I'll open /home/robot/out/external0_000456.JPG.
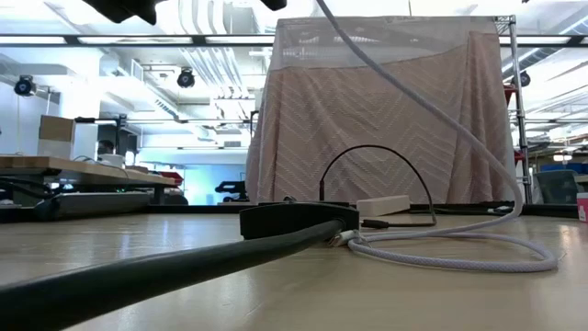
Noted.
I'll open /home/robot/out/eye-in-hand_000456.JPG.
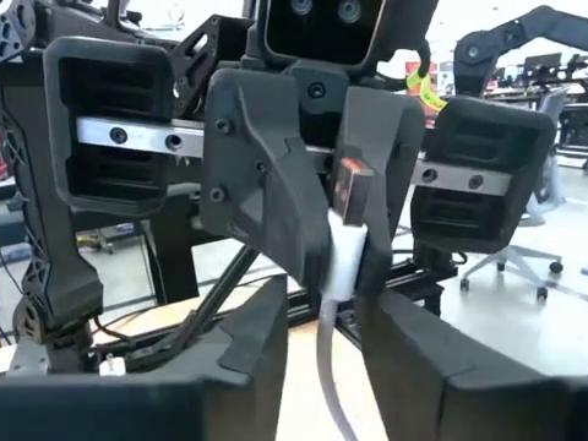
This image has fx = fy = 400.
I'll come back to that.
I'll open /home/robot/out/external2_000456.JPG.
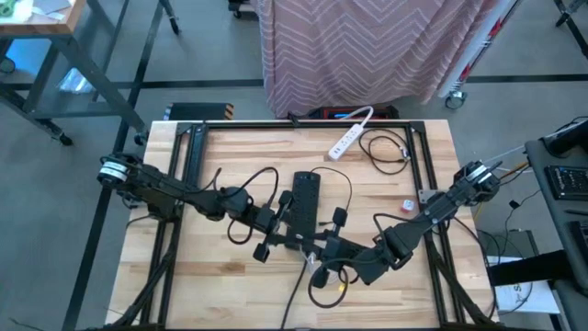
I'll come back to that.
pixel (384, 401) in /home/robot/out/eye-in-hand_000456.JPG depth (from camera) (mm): 83
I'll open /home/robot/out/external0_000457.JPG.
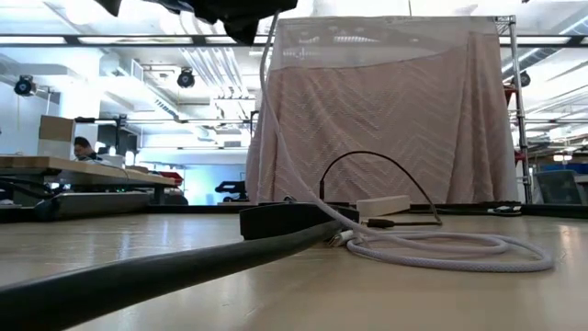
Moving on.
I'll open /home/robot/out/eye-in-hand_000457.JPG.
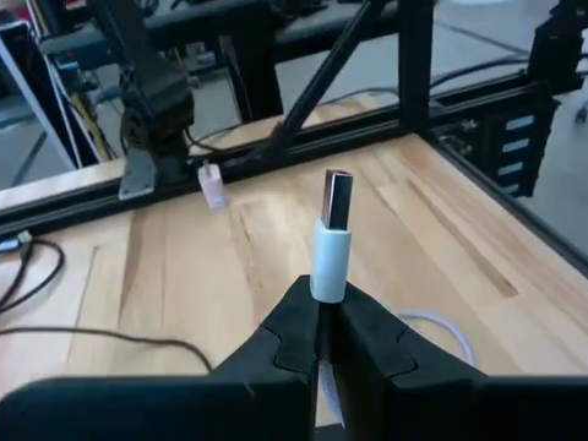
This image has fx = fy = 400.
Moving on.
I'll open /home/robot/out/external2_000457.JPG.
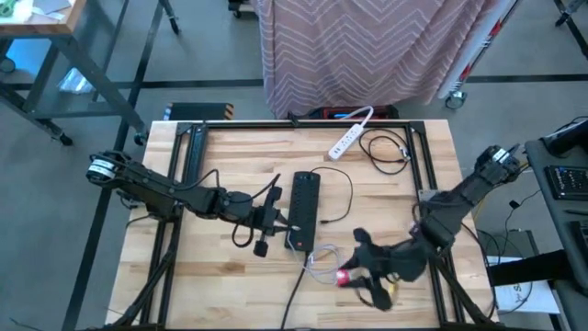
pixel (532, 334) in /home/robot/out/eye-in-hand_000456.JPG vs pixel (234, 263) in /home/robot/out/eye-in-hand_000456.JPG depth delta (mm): 1307
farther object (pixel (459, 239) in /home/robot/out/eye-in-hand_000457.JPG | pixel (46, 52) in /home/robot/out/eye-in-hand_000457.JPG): pixel (46, 52) in /home/robot/out/eye-in-hand_000457.JPG
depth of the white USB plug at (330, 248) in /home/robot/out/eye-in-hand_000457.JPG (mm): 90
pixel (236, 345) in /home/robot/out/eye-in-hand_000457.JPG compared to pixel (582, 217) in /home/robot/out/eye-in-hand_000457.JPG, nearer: pixel (236, 345) in /home/robot/out/eye-in-hand_000457.JPG
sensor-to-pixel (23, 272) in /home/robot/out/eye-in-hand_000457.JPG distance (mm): 494
